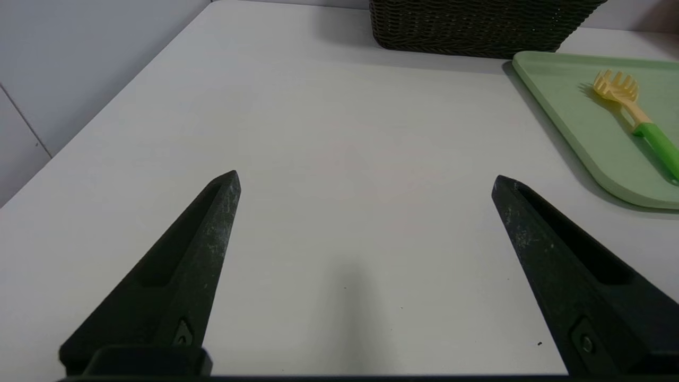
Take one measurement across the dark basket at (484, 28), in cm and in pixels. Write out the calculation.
True span ~ 24.2 cm
Edges: (372, 29), (575, 29)
Span in pixels = 575 - 372 = 203 px
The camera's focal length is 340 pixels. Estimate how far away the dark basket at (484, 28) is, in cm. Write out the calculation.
Distance = focal length * true span / span in pixels = 340 * 24.2 / 203 = 40.5 cm
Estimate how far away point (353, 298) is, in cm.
19.0
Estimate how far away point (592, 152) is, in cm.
29.9
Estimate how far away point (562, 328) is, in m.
0.086
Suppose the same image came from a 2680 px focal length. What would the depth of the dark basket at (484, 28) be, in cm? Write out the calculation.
Distance = focal length * true span / span in pixels = 2680 * 24.2 / 203 = 319.5 cm
